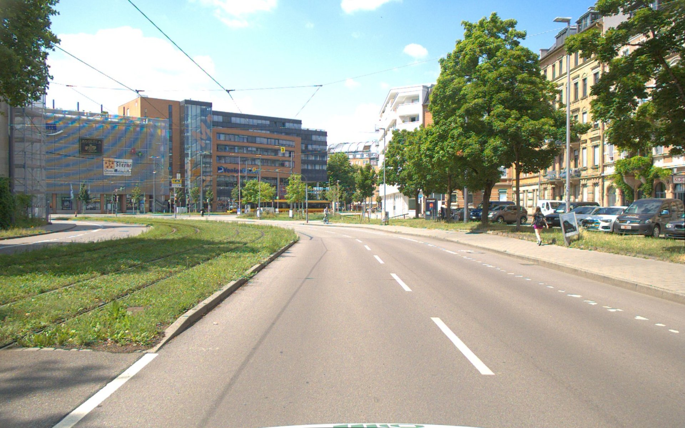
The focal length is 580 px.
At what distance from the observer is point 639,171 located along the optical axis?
47435mm

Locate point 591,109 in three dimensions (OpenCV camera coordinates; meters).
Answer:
(7.22, -2.86, 17.11)

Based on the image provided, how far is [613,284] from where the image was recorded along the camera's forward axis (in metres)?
12.9

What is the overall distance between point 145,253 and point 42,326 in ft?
33.4

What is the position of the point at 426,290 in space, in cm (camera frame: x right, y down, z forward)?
(151, 147, 1102)

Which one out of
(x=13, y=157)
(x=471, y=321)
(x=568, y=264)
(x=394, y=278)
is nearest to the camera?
(x=471, y=321)

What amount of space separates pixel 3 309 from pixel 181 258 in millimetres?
7356

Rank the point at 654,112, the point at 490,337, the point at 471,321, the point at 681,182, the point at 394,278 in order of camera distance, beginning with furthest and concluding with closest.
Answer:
1. the point at 681,182
2. the point at 654,112
3. the point at 394,278
4. the point at 471,321
5. the point at 490,337

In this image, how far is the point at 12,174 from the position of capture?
36980mm

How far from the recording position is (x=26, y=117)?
146 ft

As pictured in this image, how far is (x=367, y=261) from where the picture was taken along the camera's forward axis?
17.0 metres

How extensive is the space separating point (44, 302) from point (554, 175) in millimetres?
62588

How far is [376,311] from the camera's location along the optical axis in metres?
8.77

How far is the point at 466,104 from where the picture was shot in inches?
1239

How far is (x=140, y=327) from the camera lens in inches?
254

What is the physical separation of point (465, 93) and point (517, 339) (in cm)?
2781

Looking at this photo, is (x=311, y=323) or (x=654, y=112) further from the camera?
(x=654, y=112)

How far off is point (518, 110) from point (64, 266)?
2536 centimetres

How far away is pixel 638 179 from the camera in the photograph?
49.3 meters

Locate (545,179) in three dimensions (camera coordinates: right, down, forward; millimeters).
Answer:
(23797, -3541, 69415)

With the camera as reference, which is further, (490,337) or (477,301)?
(477,301)

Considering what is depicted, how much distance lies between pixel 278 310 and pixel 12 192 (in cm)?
3497

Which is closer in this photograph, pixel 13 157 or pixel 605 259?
pixel 605 259
